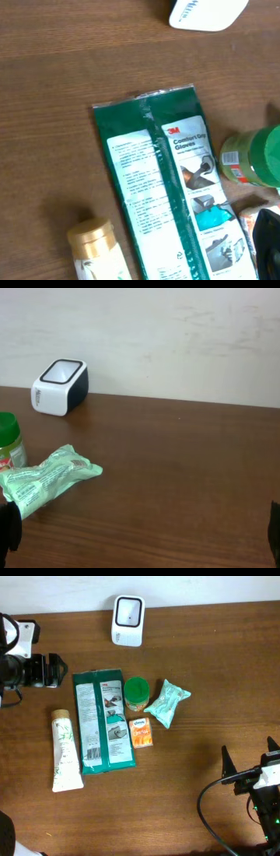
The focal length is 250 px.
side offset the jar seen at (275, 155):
Right: 16.3 centimetres
